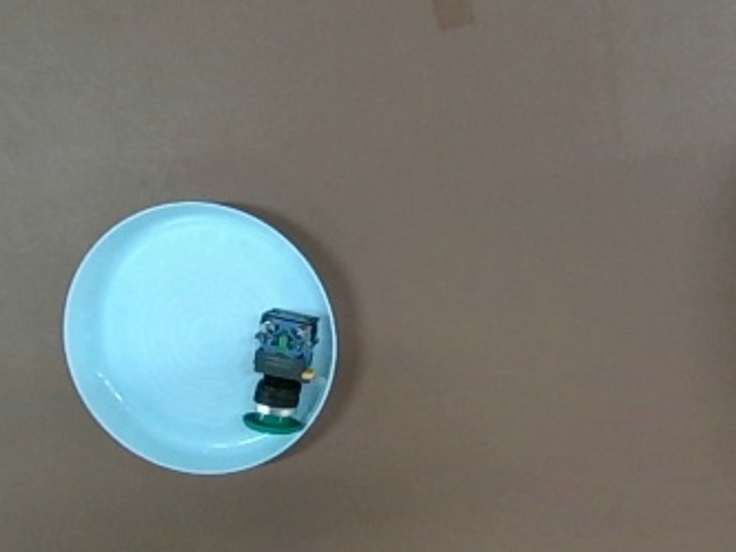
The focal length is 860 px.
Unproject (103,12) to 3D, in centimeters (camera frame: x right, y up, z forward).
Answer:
(-17.0, 17.1, 59.3)

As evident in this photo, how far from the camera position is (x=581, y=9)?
1.753ft

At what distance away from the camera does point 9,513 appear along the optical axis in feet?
2.140

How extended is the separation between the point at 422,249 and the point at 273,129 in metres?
0.125

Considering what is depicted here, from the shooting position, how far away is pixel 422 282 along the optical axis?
575 mm

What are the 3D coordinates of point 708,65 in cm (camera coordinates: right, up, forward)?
(21.5, 13.4, 52.3)

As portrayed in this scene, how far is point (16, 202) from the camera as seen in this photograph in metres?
0.621

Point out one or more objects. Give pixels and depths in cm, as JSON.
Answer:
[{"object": "blue plate", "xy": [149, 342], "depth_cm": 61.3}, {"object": "green switch", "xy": [284, 369], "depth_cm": 56.9}]

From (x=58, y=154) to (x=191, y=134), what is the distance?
0.093 metres

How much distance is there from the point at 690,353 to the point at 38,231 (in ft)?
1.472

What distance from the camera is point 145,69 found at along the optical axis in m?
0.593

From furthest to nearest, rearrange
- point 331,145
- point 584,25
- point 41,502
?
point 41,502 > point 331,145 > point 584,25

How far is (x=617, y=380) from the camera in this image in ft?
1.831

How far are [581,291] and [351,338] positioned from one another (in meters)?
0.158

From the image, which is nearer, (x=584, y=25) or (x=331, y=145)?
(x=584, y=25)

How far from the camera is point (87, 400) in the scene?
609 millimetres

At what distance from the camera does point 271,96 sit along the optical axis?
0.579 metres

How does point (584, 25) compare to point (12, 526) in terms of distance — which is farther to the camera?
point (12, 526)
